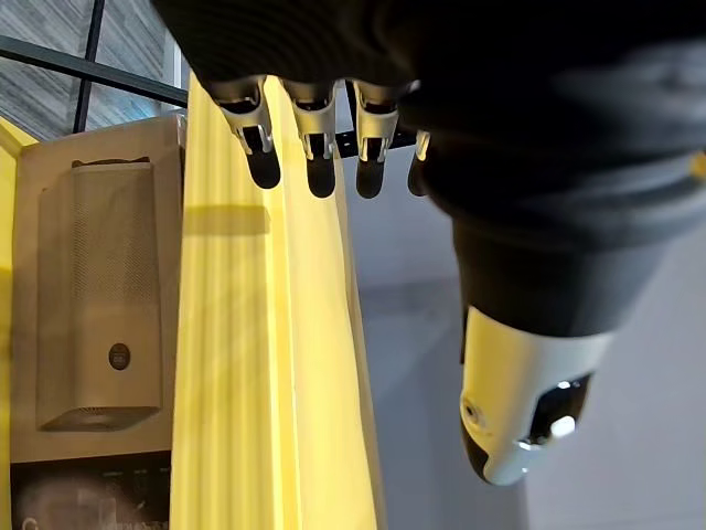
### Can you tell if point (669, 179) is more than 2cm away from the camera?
Yep.

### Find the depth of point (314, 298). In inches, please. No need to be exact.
About 9in.

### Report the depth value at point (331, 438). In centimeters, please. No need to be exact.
About 22cm.

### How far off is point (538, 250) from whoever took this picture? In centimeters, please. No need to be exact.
About 6cm.

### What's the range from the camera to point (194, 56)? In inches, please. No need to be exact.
About 3in.

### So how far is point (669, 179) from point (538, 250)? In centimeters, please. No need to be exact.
About 2cm.

